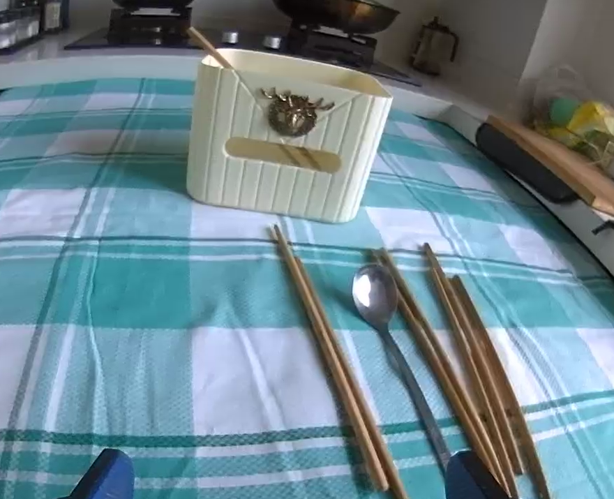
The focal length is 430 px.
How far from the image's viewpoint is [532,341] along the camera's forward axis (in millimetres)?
322

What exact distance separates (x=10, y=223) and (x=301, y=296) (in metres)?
0.252

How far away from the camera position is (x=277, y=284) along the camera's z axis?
1.000 ft

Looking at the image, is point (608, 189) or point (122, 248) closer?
point (122, 248)

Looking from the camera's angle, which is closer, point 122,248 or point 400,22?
point 122,248

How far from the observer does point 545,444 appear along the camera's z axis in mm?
233

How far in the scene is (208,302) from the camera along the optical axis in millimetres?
275

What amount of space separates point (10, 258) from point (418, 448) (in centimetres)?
30.8

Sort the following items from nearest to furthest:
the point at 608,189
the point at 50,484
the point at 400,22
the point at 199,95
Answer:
1. the point at 50,484
2. the point at 199,95
3. the point at 608,189
4. the point at 400,22

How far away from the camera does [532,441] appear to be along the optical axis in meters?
0.228

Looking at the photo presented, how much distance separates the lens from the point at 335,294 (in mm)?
310

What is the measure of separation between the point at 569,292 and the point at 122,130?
0.561 m

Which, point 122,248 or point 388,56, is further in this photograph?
point 388,56

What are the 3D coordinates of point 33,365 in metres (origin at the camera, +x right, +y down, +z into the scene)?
(-0.153, 0.058, 0.200)

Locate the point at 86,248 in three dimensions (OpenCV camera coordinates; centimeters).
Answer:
(-16.3, -0.6, 29.4)

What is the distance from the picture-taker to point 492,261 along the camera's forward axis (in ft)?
1.371

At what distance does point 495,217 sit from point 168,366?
44.0 cm

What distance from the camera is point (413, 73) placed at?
1145 millimetres

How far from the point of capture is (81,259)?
0.282 m

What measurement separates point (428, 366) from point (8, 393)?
258mm

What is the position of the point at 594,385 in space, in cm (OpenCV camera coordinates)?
(24.7, 10.1, 29.5)

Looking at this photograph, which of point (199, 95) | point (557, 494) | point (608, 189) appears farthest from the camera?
point (608, 189)

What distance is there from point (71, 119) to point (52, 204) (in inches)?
9.83
